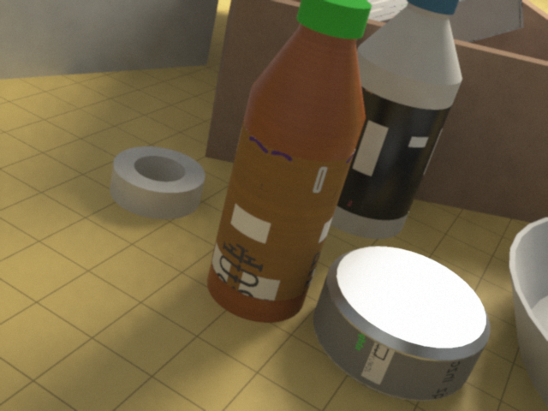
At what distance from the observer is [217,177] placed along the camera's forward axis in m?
0.455

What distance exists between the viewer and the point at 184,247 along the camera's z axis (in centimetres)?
37.6

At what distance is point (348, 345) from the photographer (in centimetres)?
30.8

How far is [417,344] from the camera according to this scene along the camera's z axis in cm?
29.5

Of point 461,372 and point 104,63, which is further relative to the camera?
point 104,63

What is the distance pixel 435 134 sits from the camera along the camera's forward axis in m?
0.406

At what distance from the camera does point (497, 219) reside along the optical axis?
1.646 feet

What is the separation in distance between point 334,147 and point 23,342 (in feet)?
0.530

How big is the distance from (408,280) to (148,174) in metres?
0.185

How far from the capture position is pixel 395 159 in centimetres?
40.3

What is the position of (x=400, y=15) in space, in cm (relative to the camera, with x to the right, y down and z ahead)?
(7.5, -11.2, 38.8)

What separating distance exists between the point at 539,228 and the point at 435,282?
108mm

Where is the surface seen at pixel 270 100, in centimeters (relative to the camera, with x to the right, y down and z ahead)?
(-0.2, -4.6, 28.5)

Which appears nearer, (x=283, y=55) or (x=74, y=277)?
(x=283, y=55)

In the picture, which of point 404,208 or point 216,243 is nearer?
point 216,243

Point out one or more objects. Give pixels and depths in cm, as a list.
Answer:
- bottle [399, 116]: 38.9 cm

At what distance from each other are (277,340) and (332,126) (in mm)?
114

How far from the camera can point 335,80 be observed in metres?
0.279
